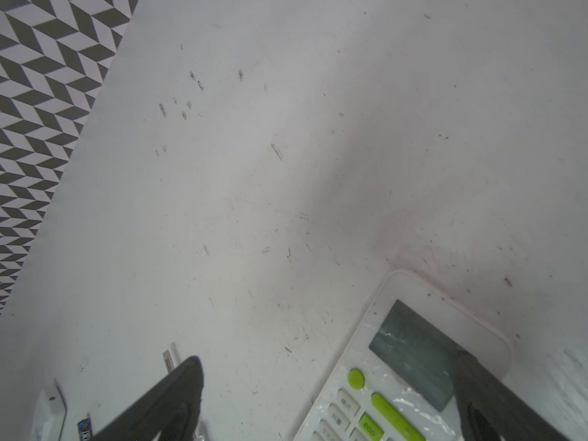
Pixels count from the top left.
- depth to point (265, 420): 15.7 cm.
- farther object (point (372, 358) | point (172, 127)): Point (172, 127).
- farther target (point (44, 414), point (140, 140)): Point (44, 414).
- foreground pick, point (434, 259) vs point (36, 132): Point (434, 259).
